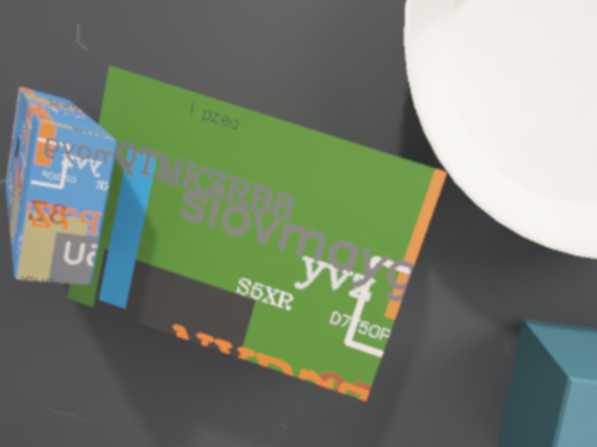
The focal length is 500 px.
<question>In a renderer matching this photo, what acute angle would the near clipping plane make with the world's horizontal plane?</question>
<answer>13 degrees.</answer>
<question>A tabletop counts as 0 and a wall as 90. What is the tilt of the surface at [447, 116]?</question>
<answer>45 degrees.</answer>
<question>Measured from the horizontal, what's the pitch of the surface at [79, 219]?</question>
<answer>41 degrees.</answer>
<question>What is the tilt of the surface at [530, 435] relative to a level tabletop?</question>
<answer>90 degrees.</answer>
